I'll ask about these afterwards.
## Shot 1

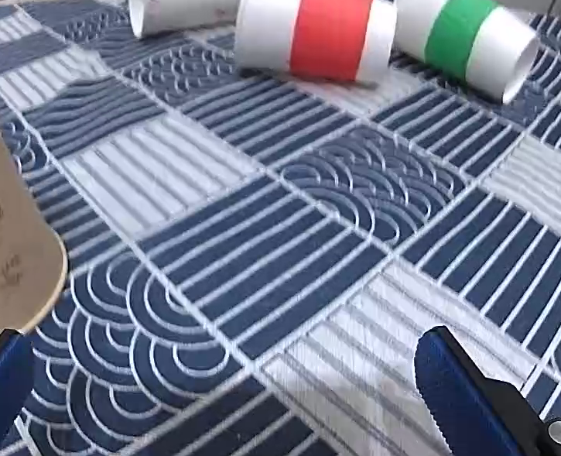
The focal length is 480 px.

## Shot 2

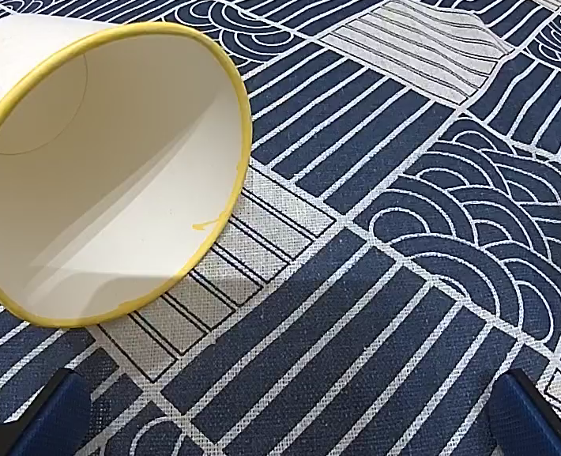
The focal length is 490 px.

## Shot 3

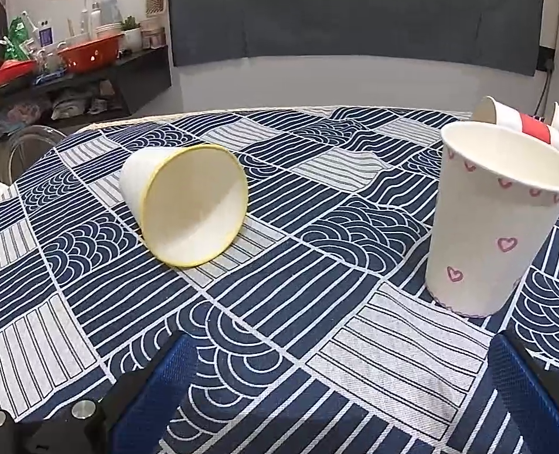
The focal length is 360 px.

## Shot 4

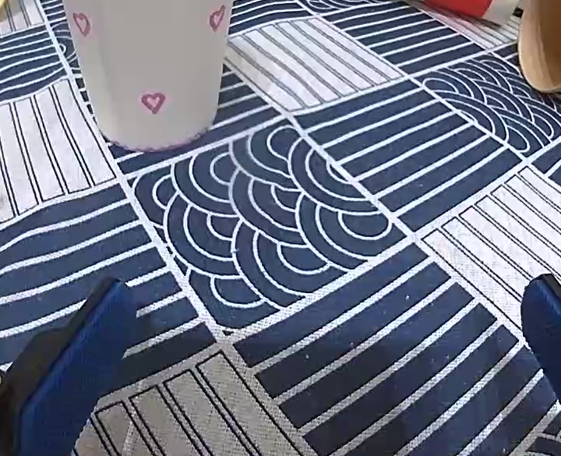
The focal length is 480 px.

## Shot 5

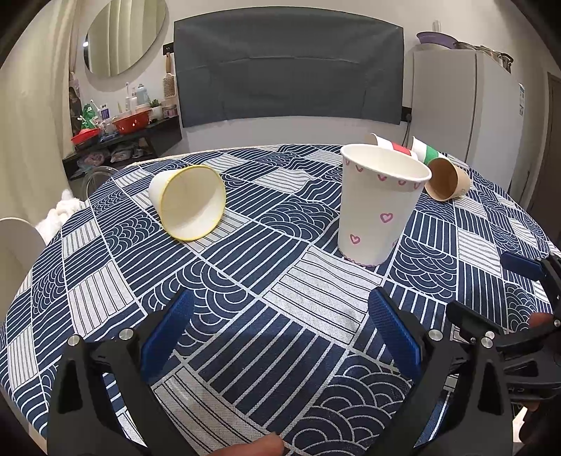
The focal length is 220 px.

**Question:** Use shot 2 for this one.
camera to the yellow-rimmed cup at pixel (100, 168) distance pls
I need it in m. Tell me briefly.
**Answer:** Approximately 0.120 metres.

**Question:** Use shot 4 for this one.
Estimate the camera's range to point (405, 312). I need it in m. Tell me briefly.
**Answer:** Close to 0.143 metres.

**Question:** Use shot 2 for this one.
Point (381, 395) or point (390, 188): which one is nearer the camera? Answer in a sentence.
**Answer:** The nearer one is point (381, 395).

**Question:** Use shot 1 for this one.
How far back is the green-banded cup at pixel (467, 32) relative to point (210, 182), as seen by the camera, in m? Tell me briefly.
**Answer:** by 0.047 metres

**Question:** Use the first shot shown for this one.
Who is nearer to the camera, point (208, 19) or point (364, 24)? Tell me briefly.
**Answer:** Looks like point (364, 24).

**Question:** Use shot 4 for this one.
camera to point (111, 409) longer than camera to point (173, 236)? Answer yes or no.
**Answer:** No.

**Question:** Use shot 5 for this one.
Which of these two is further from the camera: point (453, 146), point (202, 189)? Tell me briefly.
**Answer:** Point (453, 146), I'd say.

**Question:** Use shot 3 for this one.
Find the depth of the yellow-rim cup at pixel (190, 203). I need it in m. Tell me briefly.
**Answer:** Looks like 0.226 metres.

